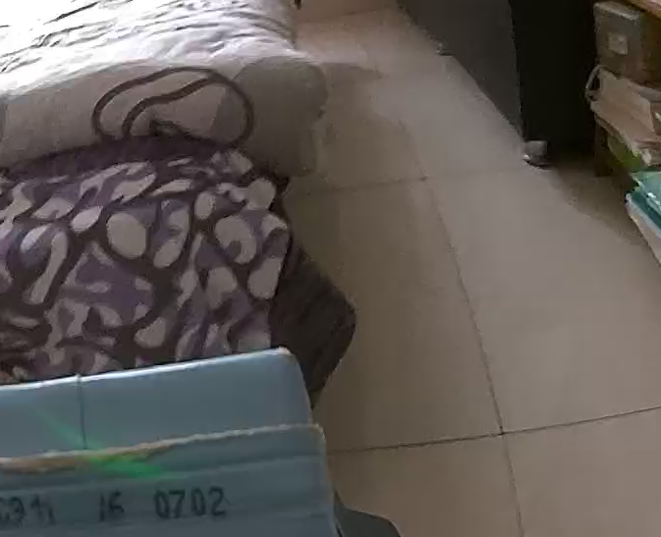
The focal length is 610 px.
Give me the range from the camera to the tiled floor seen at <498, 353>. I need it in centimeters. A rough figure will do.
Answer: 77 centimeters
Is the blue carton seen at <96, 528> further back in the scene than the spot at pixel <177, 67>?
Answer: no
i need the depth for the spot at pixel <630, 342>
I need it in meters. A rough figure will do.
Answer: 0.75 meters
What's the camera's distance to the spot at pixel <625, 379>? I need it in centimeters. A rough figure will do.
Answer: 70 centimeters
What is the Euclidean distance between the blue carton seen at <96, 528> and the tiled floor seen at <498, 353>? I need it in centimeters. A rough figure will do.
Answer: 75 centimeters
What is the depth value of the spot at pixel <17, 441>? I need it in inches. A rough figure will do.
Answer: 3 inches
